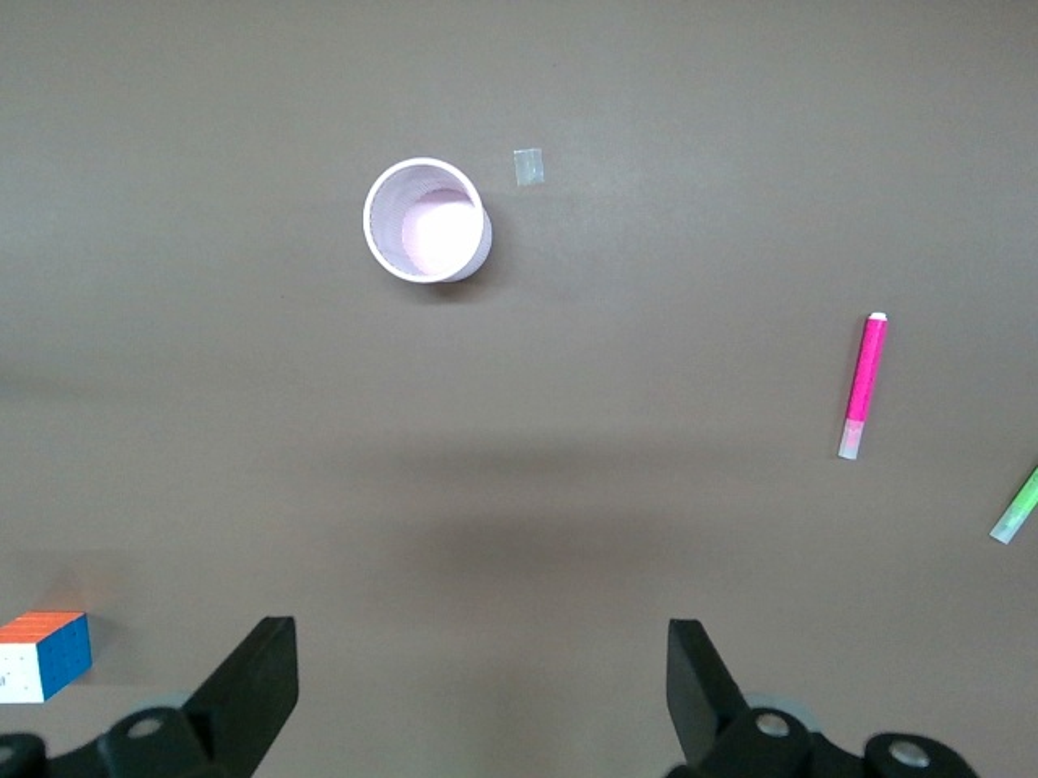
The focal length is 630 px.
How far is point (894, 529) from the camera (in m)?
0.57
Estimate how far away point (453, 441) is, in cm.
58.3
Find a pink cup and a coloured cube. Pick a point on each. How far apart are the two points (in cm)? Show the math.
Pink cup: at (425, 219), depth ~ 55.2 cm
Coloured cube: at (44, 654), depth ~ 58.7 cm
Gap across the image ~ 54.0 cm
Depth gap = 58.7 - 55.2 = 3.5 cm
Total distance = sqrt(gap across the image**2 + depth gap**2) = sqrt(54.0**2 + 3.5**2) = 54.1 cm
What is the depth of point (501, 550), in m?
0.60
